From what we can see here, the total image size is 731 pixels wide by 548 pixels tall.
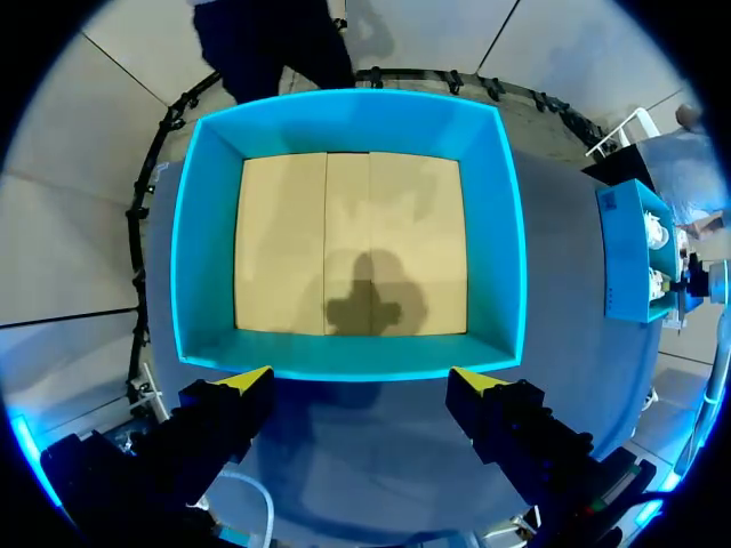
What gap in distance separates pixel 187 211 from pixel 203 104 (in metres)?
1.740

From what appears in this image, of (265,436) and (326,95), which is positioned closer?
(326,95)

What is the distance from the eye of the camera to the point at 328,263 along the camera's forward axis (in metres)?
0.340

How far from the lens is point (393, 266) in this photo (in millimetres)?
341

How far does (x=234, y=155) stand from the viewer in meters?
0.304

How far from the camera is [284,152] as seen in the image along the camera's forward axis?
1.081 ft

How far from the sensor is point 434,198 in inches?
13.35

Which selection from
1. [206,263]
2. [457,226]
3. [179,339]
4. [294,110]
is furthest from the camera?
[457,226]

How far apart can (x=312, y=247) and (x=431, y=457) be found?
1.389ft

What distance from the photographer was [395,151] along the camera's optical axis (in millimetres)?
331

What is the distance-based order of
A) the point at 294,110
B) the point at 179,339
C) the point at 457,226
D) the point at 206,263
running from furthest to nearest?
the point at 457,226, the point at 206,263, the point at 294,110, the point at 179,339

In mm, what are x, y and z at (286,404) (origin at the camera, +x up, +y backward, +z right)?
(-204, -343, -125)

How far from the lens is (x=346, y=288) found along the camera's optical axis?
340 millimetres

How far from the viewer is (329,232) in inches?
13.37

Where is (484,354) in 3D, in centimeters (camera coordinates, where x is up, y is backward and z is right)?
(-8.3, -23.5, 13.5)

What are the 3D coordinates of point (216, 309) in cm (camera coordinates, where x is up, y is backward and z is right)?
(-4.2, -28.7, -20.2)

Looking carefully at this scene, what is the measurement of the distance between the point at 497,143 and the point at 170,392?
0.691 m

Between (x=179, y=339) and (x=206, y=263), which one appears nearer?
(x=179, y=339)

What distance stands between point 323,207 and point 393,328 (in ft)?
0.665

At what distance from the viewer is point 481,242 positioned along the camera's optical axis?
11.59 inches

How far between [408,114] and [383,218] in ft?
0.501

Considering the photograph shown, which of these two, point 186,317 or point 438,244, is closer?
point 186,317

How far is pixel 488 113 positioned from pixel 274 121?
265 millimetres
